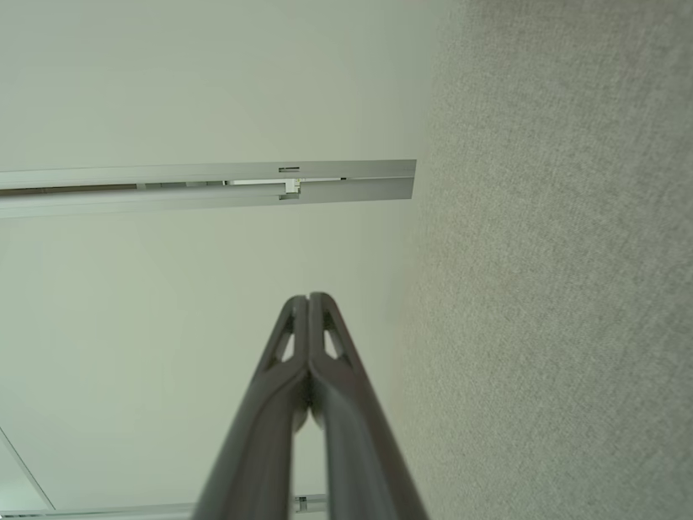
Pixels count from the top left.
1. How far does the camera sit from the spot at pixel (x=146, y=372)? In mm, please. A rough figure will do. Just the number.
901
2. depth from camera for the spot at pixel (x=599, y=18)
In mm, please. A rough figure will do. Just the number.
175
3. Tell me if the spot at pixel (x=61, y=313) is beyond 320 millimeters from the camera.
yes
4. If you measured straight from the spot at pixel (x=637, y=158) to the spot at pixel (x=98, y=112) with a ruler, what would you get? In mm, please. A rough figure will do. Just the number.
691
